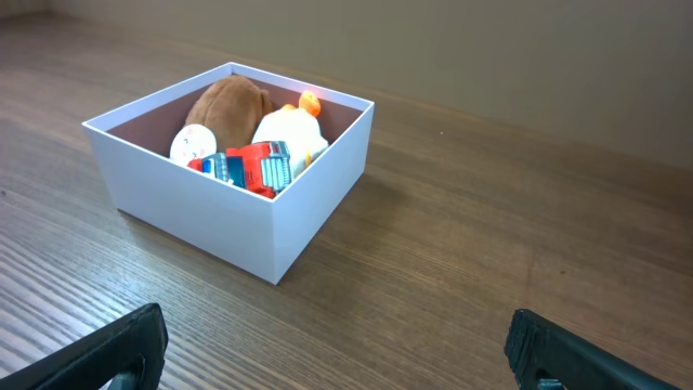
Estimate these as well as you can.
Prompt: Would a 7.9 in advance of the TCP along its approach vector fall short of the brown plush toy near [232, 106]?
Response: Yes

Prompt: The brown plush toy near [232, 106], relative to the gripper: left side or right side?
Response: Left

